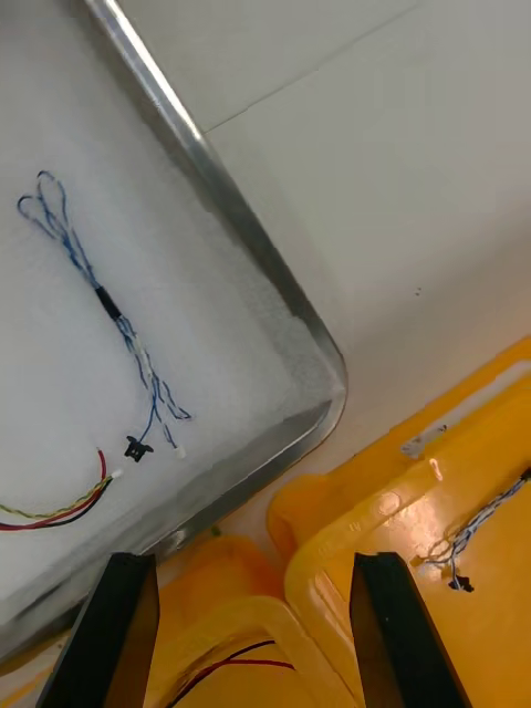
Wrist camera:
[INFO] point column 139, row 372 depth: 9.2 in
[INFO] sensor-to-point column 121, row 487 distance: 9.4 in
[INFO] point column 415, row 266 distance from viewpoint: 10.4 in
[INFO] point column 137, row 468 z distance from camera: 9.4 in
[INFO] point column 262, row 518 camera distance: 10.4 in
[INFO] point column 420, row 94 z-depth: 9.9 in
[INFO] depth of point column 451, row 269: 10.6 in
